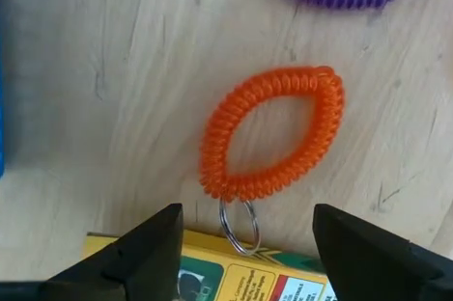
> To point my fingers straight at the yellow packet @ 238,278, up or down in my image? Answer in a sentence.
Shift down, then it points at the yellow packet @ 238,278.
